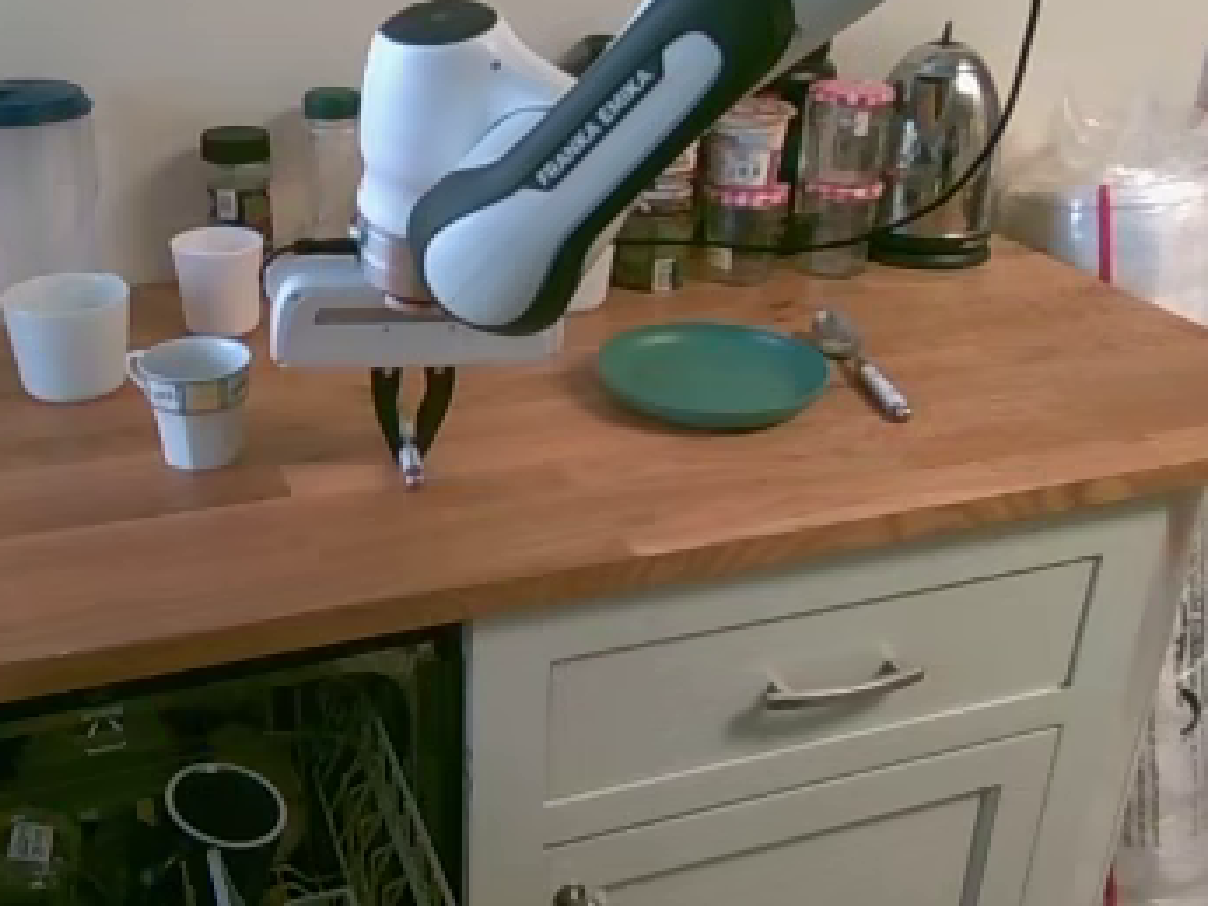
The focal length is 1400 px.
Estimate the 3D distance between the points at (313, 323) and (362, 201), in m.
0.098
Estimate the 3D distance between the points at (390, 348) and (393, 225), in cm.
11.4
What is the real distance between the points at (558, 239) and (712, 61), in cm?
12.2
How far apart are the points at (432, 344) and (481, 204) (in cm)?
23.4
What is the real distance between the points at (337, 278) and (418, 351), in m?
0.082
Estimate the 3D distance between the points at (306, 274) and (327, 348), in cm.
5.8
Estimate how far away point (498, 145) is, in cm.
77.7
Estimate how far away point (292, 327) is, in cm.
93.1
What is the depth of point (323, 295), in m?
0.915
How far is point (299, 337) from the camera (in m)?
0.938
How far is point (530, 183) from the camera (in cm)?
71.1
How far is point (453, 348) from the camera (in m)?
0.956
